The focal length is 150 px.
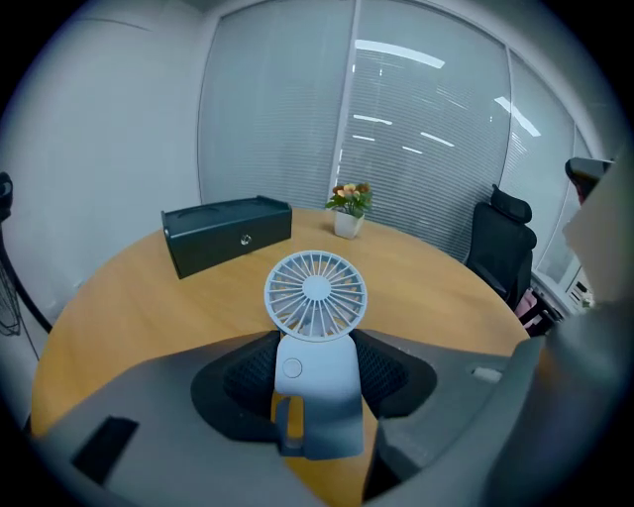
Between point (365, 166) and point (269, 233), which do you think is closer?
point (269, 233)

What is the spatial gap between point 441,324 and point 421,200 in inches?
34.31

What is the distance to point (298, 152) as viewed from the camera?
81.1cm

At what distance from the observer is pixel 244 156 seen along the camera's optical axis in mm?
876

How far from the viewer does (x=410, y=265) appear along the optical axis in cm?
33.1

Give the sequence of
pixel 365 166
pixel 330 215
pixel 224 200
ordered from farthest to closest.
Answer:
1. pixel 224 200
2. pixel 365 166
3. pixel 330 215

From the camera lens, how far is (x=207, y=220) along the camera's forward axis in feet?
0.76

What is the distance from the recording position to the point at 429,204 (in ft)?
2.57

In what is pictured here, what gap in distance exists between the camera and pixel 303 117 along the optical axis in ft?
2.29

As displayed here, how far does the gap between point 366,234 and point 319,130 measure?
0.71 meters

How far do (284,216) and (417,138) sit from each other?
2.993ft

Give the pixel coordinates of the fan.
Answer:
[314, 291]

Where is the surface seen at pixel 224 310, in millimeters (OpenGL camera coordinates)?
(-120, -75, -169)

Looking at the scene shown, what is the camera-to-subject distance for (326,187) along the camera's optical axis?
2.889 ft

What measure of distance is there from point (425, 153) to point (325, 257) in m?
1.01

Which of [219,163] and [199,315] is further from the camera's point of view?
[219,163]

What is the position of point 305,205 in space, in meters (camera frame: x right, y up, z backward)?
(-0.079, 0.317, -0.965)

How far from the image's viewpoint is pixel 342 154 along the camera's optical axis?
77.4 centimetres
